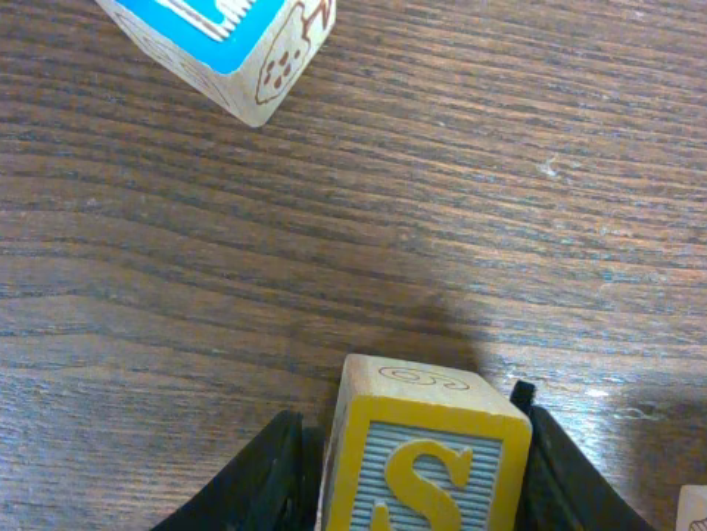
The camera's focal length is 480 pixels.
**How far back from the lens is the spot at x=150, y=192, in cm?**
10.6 cm

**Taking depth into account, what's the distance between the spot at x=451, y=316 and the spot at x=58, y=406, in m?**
0.087 m

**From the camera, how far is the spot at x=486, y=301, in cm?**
10.8 cm

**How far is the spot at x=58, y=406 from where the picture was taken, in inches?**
4.1 in

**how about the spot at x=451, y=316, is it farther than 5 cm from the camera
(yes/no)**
yes

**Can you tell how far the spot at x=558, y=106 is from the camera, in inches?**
4.3 in

